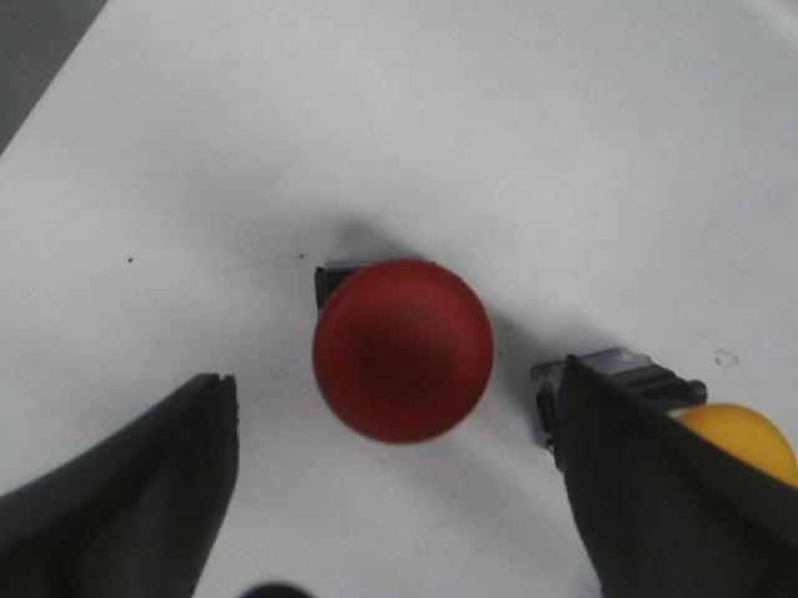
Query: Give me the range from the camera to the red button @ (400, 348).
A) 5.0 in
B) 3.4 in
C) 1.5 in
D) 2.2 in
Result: A)
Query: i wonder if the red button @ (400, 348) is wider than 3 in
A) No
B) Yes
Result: A)
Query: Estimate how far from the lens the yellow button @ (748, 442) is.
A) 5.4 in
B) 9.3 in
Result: A)
